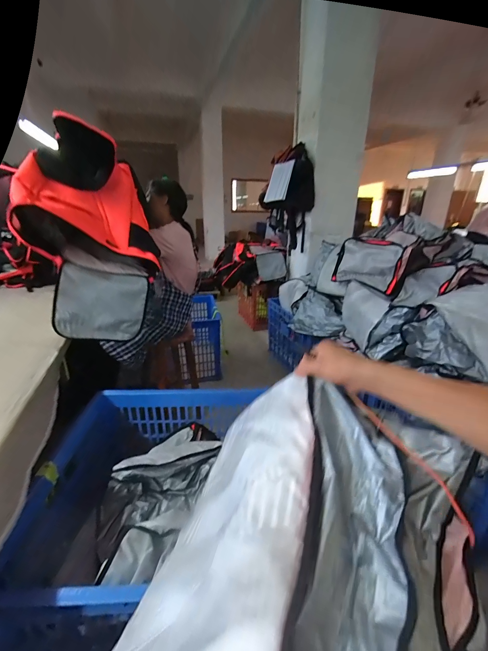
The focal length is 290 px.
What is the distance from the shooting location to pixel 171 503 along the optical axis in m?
0.826

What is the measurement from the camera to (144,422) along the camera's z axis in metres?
1.058

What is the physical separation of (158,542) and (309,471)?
0.432m

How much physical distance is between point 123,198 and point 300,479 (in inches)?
43.95

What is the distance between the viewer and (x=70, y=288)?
3.062ft

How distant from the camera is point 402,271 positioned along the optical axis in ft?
4.141

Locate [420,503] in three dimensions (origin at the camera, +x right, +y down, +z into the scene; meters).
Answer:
(0.248, 0.250, 0.405)

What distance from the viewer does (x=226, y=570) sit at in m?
0.325

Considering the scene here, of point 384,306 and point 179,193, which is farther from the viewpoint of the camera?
point 179,193

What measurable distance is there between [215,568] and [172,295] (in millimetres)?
1130

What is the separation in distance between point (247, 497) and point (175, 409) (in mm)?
710

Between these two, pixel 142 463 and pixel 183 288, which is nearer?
pixel 142 463

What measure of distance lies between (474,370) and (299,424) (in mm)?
785

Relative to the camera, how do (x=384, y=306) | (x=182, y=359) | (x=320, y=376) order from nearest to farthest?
(x=320, y=376) < (x=384, y=306) < (x=182, y=359)

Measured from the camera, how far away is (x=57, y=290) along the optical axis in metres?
0.936

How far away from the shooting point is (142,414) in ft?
3.460

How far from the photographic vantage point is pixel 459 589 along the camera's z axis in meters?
0.373

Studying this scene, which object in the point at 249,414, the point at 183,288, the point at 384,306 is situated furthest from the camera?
the point at 183,288

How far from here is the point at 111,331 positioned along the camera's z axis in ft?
3.433

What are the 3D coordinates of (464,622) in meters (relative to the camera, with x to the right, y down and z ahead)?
(0.270, 0.363, 0.352)

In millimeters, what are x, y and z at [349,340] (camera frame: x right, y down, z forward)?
(524, 76, 1436)

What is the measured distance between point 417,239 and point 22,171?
1621 millimetres

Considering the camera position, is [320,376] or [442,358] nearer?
[320,376]
